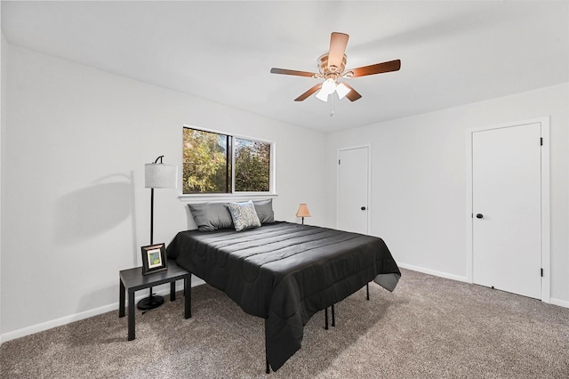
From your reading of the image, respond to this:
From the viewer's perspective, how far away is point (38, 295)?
212 cm

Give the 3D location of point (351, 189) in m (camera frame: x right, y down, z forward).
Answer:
(1.32, 0.01, 4.65)

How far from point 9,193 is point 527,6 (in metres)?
4.14

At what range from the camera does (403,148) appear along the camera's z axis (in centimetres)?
395

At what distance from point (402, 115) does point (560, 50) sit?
1.82m

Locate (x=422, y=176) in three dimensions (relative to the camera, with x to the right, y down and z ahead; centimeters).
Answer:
(218, -20, 373)

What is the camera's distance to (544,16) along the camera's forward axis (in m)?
1.64

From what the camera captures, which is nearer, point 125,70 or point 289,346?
point 289,346

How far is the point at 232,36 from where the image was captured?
1.89 meters

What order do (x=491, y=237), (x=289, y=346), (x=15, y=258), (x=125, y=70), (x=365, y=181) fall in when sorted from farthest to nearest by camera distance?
1. (x=365, y=181)
2. (x=491, y=237)
3. (x=125, y=70)
4. (x=15, y=258)
5. (x=289, y=346)

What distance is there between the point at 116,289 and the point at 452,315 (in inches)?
138

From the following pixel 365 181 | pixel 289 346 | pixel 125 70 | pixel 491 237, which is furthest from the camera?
pixel 365 181

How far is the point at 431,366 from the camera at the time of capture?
1.71 m

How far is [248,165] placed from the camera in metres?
3.89

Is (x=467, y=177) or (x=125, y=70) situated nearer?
(x=125, y=70)

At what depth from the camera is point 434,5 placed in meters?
1.56

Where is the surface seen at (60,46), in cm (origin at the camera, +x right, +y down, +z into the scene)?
(-195, -124, 205)

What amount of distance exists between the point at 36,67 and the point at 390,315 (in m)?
4.08

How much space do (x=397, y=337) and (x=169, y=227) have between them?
2.67 meters

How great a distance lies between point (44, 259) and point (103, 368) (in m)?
1.20

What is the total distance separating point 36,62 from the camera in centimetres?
212

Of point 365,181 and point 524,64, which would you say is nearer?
point 524,64

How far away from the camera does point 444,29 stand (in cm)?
179
